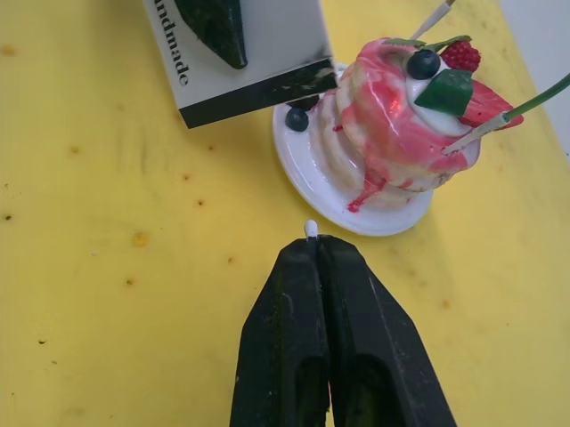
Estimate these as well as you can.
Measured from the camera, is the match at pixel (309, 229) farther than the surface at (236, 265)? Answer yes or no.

no

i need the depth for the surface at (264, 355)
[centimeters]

approx. 6.1cm

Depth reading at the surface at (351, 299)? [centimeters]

approx. 6.9cm

